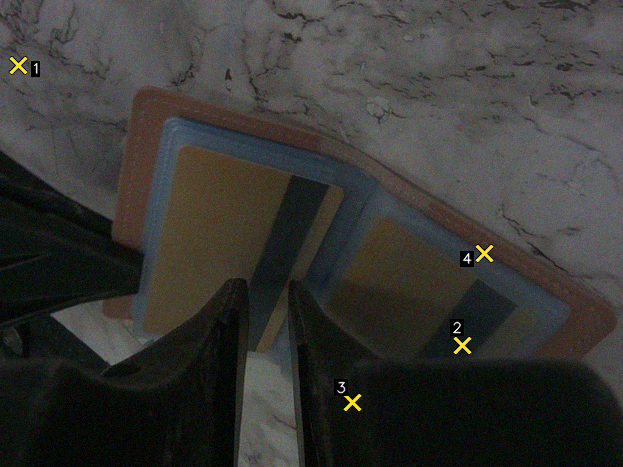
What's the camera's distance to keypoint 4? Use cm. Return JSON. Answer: {"answer_cm": 13.0}
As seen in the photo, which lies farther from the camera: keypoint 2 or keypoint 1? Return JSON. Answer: {"answer": "keypoint 1"}
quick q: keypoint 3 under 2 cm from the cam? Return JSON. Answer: {"answer": false}
